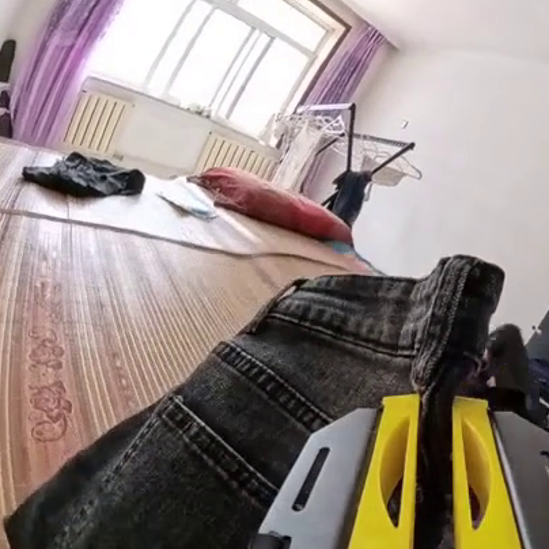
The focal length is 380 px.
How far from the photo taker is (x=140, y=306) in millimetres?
1051

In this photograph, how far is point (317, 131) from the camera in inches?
216.75

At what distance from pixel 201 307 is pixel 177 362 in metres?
0.319

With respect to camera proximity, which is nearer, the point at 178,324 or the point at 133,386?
the point at 133,386

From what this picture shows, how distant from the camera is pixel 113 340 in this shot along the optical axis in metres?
0.860

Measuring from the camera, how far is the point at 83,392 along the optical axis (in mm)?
673

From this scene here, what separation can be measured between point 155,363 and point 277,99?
6.772 m

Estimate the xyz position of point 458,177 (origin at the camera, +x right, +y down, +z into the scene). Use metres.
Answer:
(2.391, -1.470, 4.965)

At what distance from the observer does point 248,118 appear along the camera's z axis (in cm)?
669.9

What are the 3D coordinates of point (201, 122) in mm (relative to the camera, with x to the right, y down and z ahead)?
(-1267, -2416, 6284)

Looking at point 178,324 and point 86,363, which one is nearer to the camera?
point 86,363

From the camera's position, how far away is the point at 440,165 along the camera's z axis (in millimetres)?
5230

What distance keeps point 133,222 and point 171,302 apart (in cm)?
74.1

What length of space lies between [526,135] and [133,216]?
482.7 centimetres

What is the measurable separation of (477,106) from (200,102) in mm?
4189

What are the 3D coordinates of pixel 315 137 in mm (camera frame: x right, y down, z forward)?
(471, -1932, 5497)

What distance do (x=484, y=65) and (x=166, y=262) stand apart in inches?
233.83

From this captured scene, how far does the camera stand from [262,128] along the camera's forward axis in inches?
268.90

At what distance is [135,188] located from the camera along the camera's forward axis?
7.722 feet

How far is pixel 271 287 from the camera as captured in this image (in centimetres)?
156.0
